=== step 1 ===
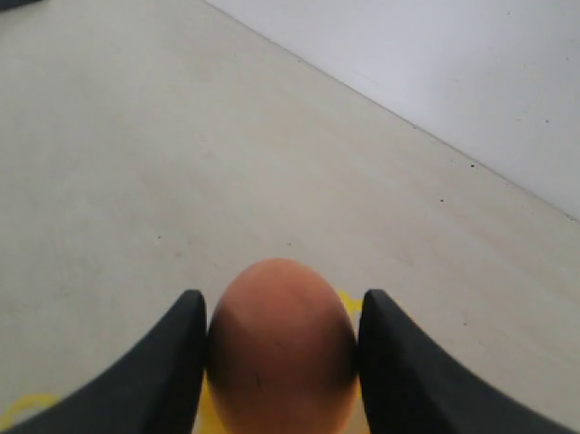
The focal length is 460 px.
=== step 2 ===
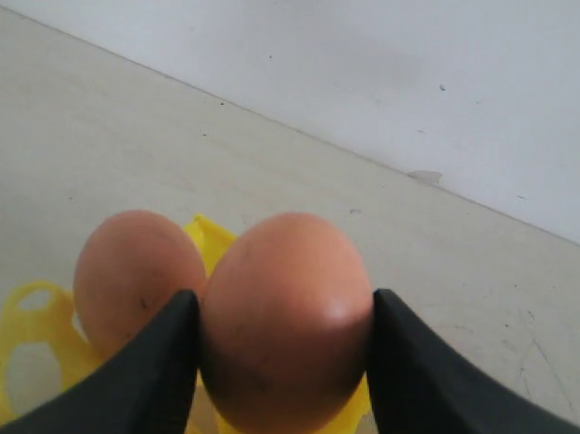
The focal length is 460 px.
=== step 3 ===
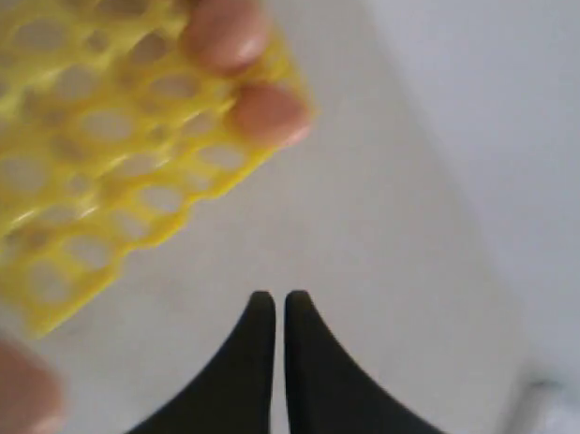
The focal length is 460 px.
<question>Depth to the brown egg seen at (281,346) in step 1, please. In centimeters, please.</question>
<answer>9.6</answer>
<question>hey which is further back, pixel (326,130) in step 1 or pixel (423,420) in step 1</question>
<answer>pixel (326,130) in step 1</answer>
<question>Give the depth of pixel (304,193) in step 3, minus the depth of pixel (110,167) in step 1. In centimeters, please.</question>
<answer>5.3</answer>
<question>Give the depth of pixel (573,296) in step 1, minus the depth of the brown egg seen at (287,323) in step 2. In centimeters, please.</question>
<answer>13.7</answer>
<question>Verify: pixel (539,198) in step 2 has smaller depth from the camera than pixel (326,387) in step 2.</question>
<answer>No.</answer>
